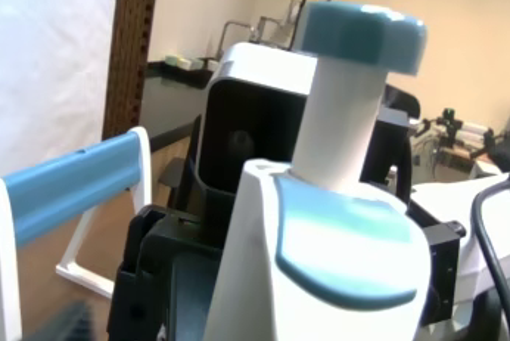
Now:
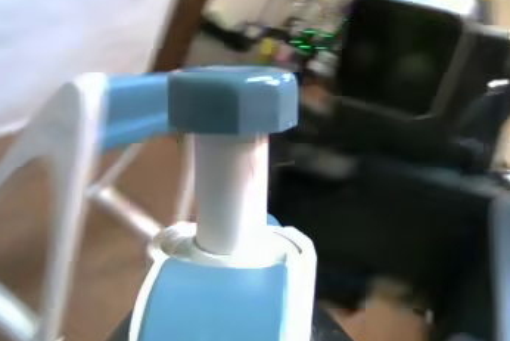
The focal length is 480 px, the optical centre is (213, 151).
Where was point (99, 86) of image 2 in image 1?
[0, 185]
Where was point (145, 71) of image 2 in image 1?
[99, 134]
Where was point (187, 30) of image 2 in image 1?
[134, 86]
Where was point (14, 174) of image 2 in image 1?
out of view
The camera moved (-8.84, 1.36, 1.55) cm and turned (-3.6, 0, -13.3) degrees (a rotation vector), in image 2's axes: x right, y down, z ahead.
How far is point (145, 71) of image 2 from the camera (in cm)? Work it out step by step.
Same point in image 1: (99, 134)
Lens distortion: small
With the camera's turn undone = (99, 134) rotated by (3.6, 0, 13.3) degrees = (109, 78)
Disparity in x = 109 - 145 = -36 px
Pixels from centre = 109 - 213 = -104 px
Depth = (focal length * move right - pixels from centre * move ahead) / disparity = (480 * (-8.84) - (-104) * 1.55) / (-36) = (-4243.2 - (-161.2)) / (-36) = -4082 / (-36) = 113.4 cm
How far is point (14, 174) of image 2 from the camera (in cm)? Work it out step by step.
Same point in image 1: out of view, so can't triangulate
Estimated depth ≈ 44.0 cm
